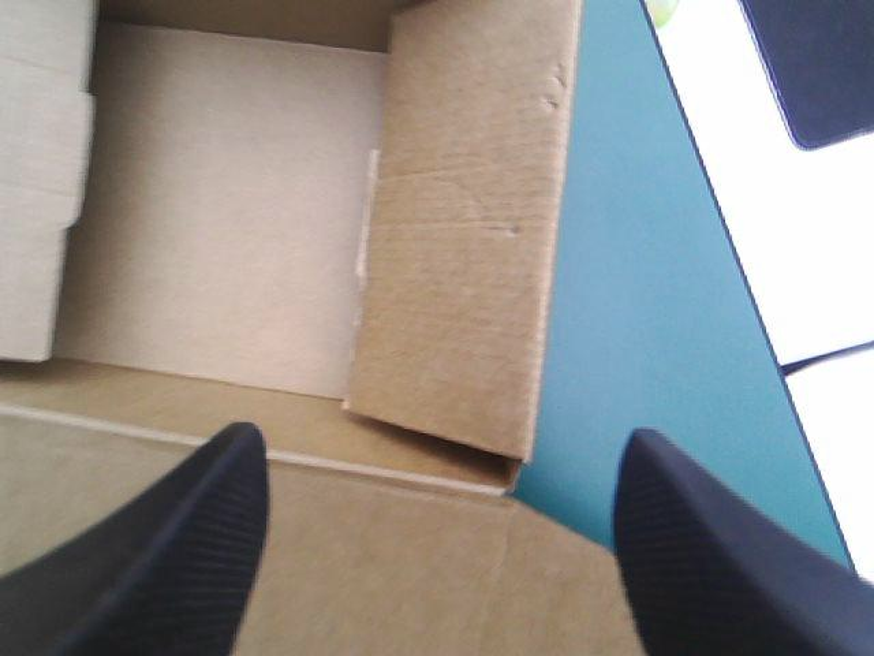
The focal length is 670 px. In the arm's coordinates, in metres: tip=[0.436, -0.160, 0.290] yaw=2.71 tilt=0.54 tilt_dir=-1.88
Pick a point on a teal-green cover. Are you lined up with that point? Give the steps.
Teal-green cover: at (660, 347)
Spot straight below the gripper: (465, 436)
Error right in the picture ≈ 0.095 m
Error up in the picture ≈ 0.046 m
Picture right, in the arm's axes = (cos(yaw), sin(yaw)) = (cos(2.71), sin(2.71)) = (-0.908, 0.418)
Picture up, in the arm's axes = (-sin(yaw), cos(yaw)) = (-0.418, -0.908)
Move = error right · picture right + error up · picture up = 0.095 · (-0.908, 0.418) + 0.046 · (-0.418, -0.908) = (-0.105, -0.002) m
New position = tip + move = (0.436, -0.160) + (-0.105, -0.002) = (0.331, -0.162) m
Distance to move = √((-0.105)² + (-0.002)²) = 0.105 m
Lined up (within 0.02 m)? 0.105 ≥ 0.02, so no
